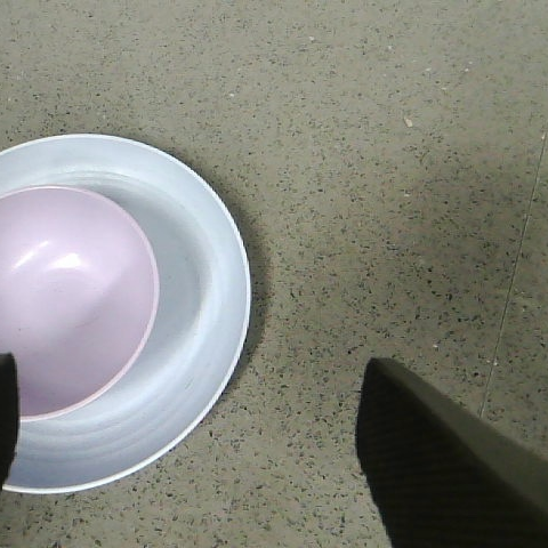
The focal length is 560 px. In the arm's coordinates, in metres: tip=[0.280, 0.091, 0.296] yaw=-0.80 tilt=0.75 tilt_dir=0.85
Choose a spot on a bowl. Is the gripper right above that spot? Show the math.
Bowl: at (46, 276)
Spot straight below the gripper: (211, 447)
Offset right in the picture: about -0.106 m
Offset up in the picture: about 0.102 m
Picture right, in the arm's axes = (cos(yaw), sin(yaw)) = (cos(-0.80), sin(-0.80)) = (0.697, -0.717)
Picture up, in the arm's axes = (-sin(yaw), cos(yaw)) = (0.717, 0.697)
Move = offset right * picture right + offset up * picture up = -0.106 * (0.697, -0.717) + 0.102 * (0.717, 0.697) = (-0.001, 0.147) m
Target = tip + move = (0.280, 0.091) + (-0.001, 0.147) = (0.279, 0.238) m
Distance to move = sqrt((-0.001)^2 + 0.147^2) = 0.147 m
Lined up (within 0.02 m)? 0.147 >= 0.02, so no
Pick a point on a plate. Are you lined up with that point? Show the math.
Plate: at (81, 450)
Spot straight below the gripper: (211, 447)
Offset right in the picture: about -0.071 m
Offset up in the picture: about -0.003 m
Picture right, in the arm's axes = (cos(yaw), sin(yaw)) = (cos(-0.80), sin(-0.80)) = (0.697, -0.717)
Picture up, in the arm's axes = (-sin(yaw), cos(yaw)) = (0.717, 0.697)
Move = offset right * picture right + offset up * picture up = -0.071 * (0.697, -0.717) + (-0.003) * (0.717, 0.697) = (-0.052, 0.049) m
Target = tip + move = (0.280, 0.091) + (-0.052, 0.049) = (0.228, 0.140) m
Distance to move = sqrt((-0.052)^2 + 0.049^2) = 0.071 m
Lined up (within 0.02 m)? 0.071 >= 0.02, so no
